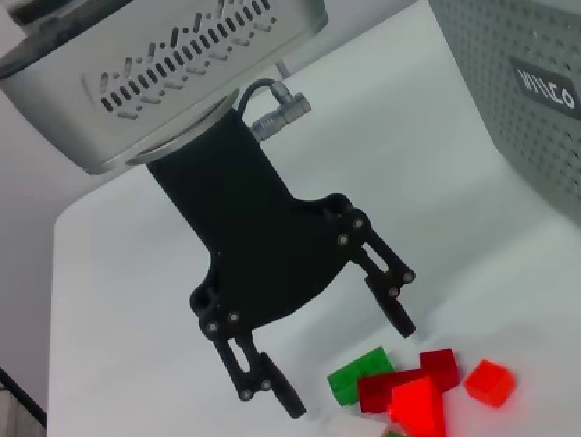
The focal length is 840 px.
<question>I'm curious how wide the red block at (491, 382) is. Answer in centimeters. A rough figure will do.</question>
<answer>Approximately 2 cm.</answer>
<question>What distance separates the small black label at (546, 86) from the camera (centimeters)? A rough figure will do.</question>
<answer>35 cm, roughly.</answer>
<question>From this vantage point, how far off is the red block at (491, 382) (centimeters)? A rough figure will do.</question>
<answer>Approximately 37 cm.</answer>
